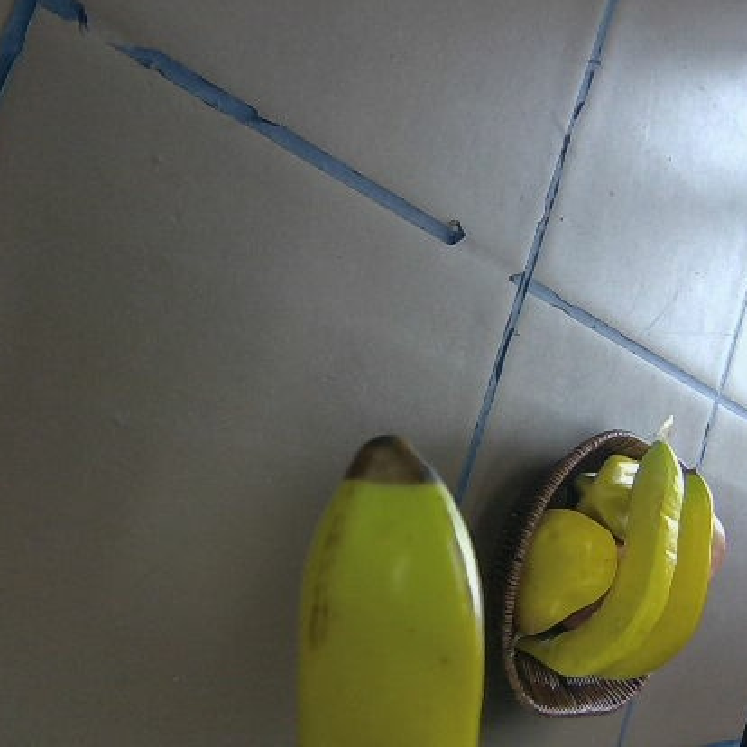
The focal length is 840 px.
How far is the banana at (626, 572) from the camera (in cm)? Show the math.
Physical size ≈ 15.8 cm
Edge pixels: (559, 671), (681, 493)
Size in pixels = √((681 - 559)² + (671 - 493)²) = 216 px
Distance from the camera = focal length × physical size / size in pixels = 840 × 15.8 / 216 = 61.4 cm
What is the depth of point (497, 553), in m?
0.625
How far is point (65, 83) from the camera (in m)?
0.358
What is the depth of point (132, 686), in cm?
43.0
